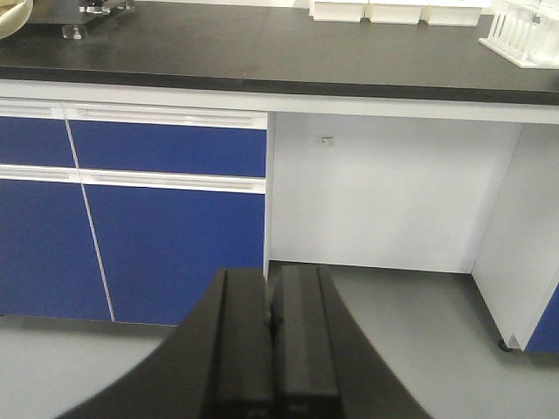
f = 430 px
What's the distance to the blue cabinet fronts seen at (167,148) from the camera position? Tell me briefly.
I'd estimate 87.3 cm.
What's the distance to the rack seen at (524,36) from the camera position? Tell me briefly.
I'd estimate 90.0 cm.
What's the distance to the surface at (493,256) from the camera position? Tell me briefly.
I'd estimate 121.0 cm.
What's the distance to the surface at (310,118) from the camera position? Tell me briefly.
I'd estimate 117.1 cm.
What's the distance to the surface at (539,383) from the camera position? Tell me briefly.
I'd estimate 106.7 cm.
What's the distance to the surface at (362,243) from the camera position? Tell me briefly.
I'd estimate 137.6 cm.
